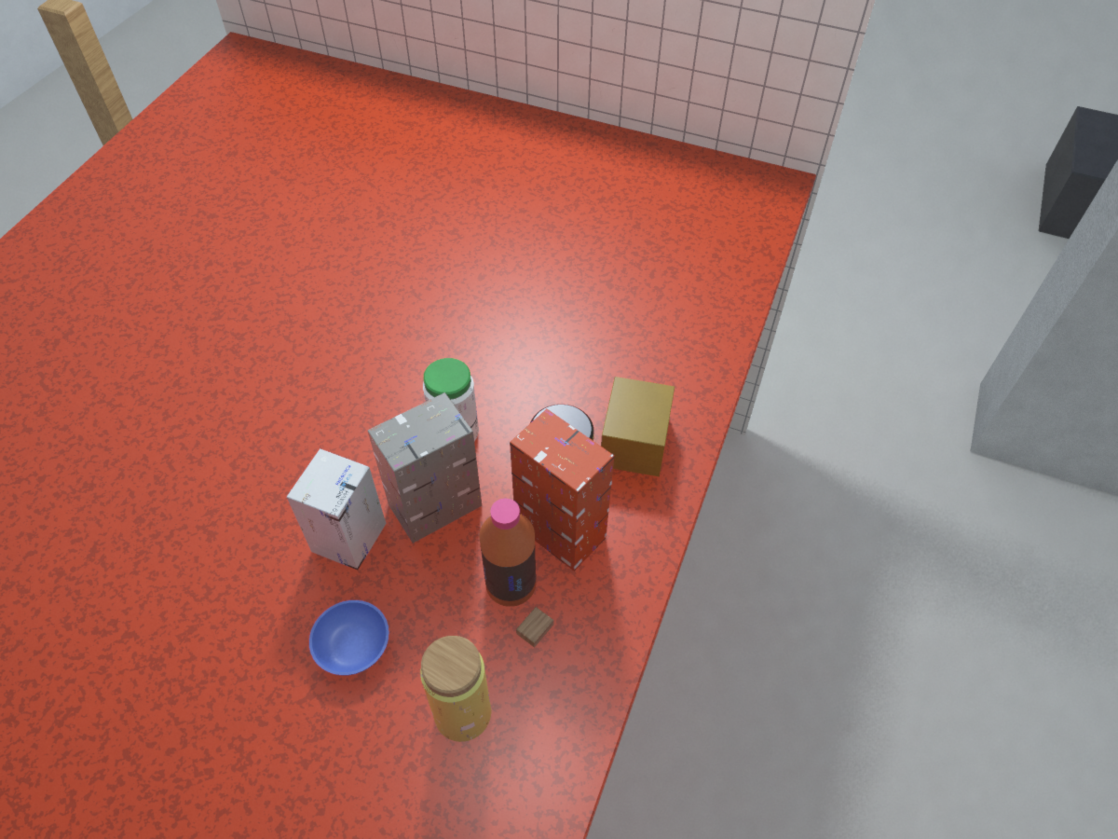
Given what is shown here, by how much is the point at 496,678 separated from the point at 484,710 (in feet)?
0.252

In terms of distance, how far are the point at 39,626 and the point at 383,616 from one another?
39.9 cm

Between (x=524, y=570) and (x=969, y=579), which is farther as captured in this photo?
(x=969, y=579)

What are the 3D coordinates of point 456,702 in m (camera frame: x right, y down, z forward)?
(-0.098, 0.269, 0.857)

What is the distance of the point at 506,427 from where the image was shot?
47.49 inches

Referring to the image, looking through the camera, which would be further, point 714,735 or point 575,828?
point 714,735

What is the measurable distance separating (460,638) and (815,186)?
1.052m

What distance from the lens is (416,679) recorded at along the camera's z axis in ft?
3.285

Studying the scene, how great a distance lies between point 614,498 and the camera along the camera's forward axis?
114.2 cm

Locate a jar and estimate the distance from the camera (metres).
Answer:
(456,688), 0.843 metres

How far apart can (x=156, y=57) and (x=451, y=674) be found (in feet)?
9.593

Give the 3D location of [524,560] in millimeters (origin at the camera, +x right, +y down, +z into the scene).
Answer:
(-37, 153, 976)

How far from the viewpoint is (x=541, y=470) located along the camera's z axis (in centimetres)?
96.1

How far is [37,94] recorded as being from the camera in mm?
2915

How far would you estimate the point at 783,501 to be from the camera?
2.025 meters

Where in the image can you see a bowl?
(348, 638)

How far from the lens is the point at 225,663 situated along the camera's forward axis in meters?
1.010

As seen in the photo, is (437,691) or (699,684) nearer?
(437,691)

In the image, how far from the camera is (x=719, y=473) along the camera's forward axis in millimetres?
2068
